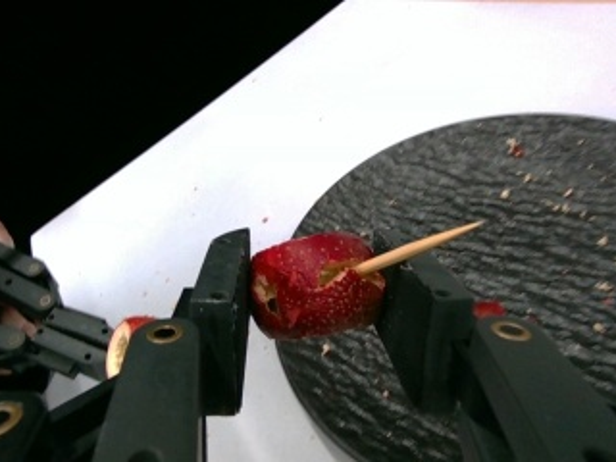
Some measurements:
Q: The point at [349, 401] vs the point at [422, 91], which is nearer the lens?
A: The point at [349, 401]
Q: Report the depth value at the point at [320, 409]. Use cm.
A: 18.4 cm
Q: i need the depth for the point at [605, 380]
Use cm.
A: 15.9 cm
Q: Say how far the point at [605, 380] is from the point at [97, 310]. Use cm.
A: 33.4 cm
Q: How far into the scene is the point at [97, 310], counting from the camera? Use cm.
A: 33.6 cm
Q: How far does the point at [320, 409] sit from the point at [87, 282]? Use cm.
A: 28.2 cm
